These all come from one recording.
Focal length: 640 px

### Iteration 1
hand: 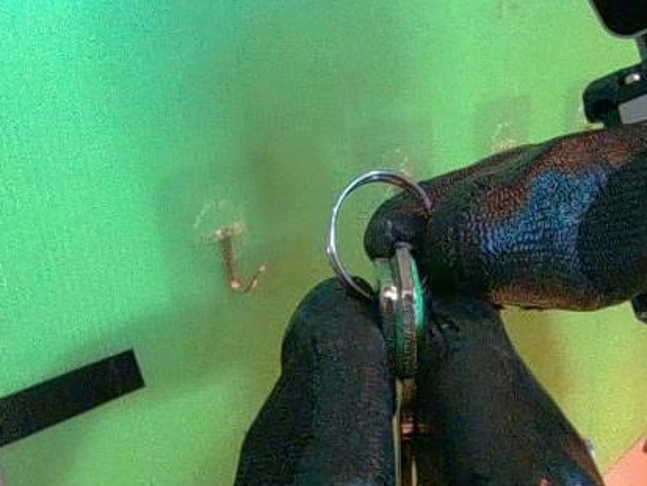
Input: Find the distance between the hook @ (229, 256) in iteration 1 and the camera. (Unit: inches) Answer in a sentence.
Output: Its depth is about 10.2 inches.
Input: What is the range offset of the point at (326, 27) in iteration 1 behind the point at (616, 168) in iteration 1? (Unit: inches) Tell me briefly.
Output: Just about 6.8 inches.

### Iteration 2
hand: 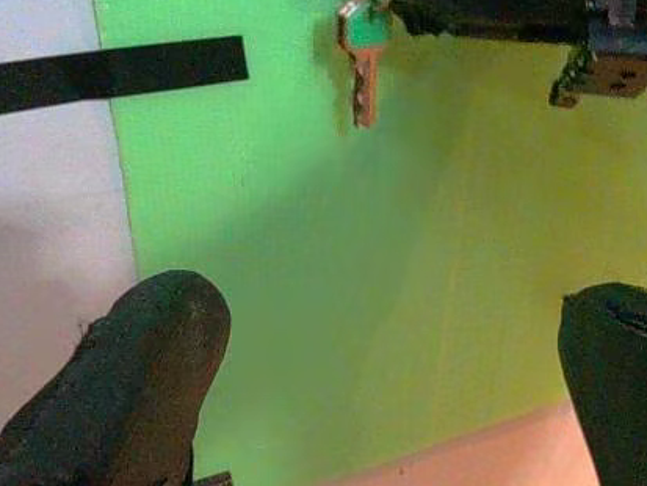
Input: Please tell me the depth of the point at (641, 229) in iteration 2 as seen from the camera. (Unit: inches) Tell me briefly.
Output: 15.7 inches from the camera.
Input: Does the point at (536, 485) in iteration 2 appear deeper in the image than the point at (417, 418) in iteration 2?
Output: Yep
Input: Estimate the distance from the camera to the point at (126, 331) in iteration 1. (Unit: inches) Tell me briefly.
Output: Roughly 9.4 inches from the viewpoint.
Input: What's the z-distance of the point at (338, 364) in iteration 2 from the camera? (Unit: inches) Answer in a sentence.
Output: The camera is 13.3 inches from the point at (338, 364) in iteration 2.
